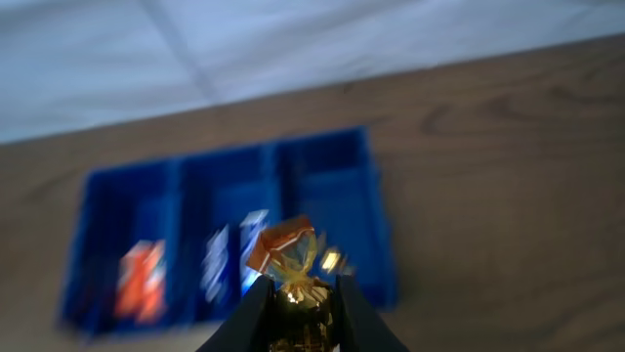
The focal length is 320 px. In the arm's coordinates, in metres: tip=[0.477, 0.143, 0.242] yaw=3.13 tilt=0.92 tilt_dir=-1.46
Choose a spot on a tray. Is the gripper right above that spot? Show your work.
Tray: at (170, 199)
Going straight down, the gripper lands at: (311, 277)
Error right in the image ≈ -0.169 m
Error up in the image ≈ 0.092 m
Image right, in the arm's axes = (cos(yaw), sin(yaw)) = (cos(3.13), sin(3.13)) = (-1.000, 0.012)
Image up, in the arm's axes = (-sin(yaw), cos(yaw)) = (-0.012, -1.000)
Move = error right × image right + error up × image up = -0.169 × (-1.000, 0.012) + 0.092 × (-0.012, -1.000) = (0.168, -0.094) m
Goal = tip + move = (0.477, 0.143) + (0.168, -0.094) = (0.645, 0.049) m
Length of the move = √(0.168² + (-0.094)²) = 0.193 m
Lined up (within 0.02 m)? 0.193 ≥ 0.02, so no
